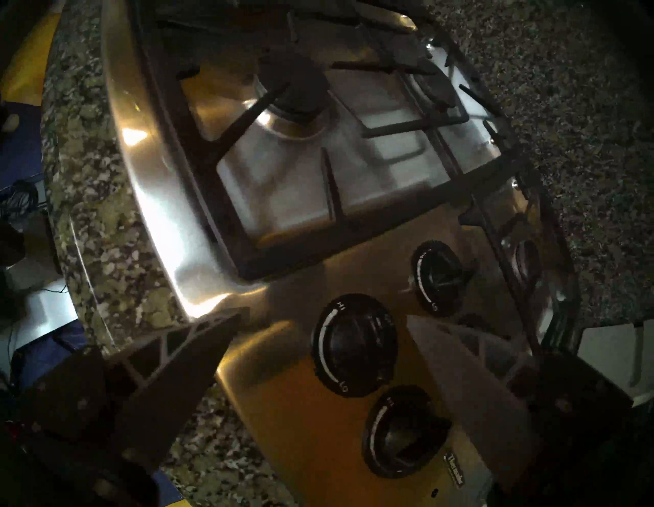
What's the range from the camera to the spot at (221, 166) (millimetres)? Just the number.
168
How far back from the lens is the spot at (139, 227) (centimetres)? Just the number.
13.5
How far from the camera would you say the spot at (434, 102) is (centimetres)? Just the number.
29.7
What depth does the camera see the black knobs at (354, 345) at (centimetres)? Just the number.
15.6
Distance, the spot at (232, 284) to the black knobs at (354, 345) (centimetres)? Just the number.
8.5
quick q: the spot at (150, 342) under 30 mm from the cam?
no
